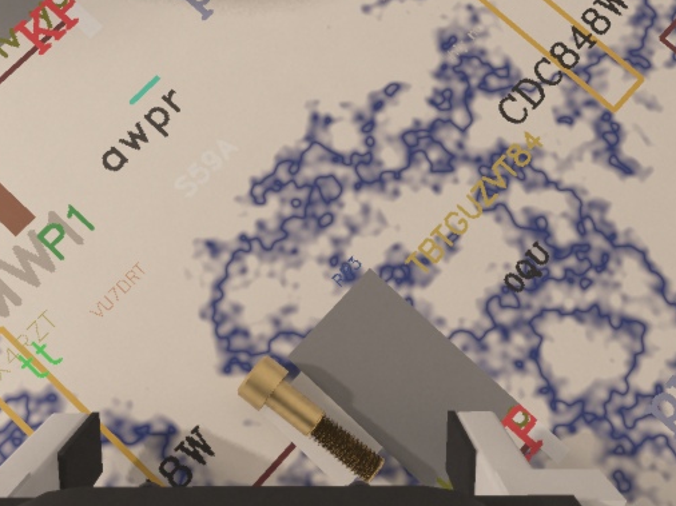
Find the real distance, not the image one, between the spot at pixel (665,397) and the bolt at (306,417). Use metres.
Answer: 0.096 m
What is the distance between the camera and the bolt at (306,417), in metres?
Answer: 0.167 m
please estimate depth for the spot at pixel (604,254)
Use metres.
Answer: 0.189 m
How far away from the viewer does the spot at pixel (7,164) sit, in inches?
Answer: 7.3 in
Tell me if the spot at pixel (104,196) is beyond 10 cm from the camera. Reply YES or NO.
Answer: YES
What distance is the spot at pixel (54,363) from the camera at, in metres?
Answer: 0.176 m
